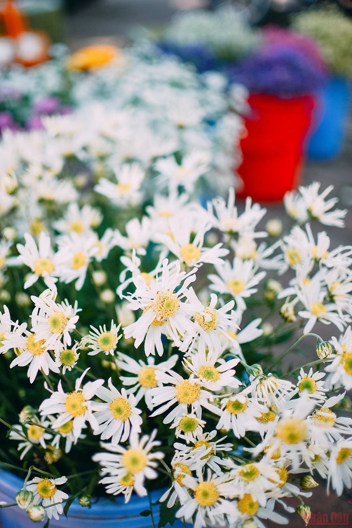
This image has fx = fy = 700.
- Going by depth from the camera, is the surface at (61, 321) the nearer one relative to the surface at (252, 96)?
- Yes.
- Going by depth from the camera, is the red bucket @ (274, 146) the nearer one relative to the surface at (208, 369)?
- No.
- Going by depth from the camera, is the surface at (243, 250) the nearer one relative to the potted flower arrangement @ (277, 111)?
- Yes.
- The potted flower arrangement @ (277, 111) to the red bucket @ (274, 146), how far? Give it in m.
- The segment joining the potted flower arrangement @ (277, 111) and the red bucket @ (274, 146) has a length of 0.10 meters.
